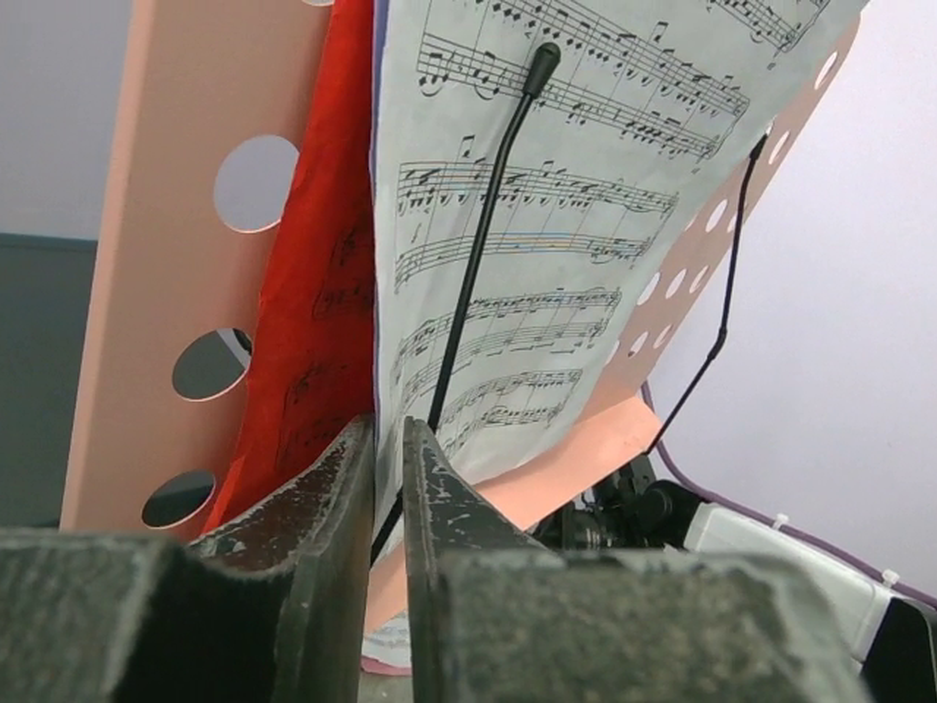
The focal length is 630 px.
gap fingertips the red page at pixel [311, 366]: 2.6 cm
